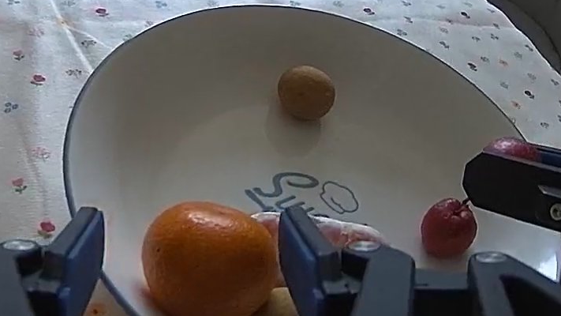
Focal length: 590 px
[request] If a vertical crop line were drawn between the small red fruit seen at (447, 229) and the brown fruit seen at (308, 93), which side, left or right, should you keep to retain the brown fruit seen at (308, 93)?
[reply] left
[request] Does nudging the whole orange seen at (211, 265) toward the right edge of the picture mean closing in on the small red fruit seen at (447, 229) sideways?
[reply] yes
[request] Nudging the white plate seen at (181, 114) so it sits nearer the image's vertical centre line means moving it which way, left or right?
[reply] right
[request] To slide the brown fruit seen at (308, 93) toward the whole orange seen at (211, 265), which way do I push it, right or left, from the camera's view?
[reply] left
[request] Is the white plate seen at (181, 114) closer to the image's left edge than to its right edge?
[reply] yes
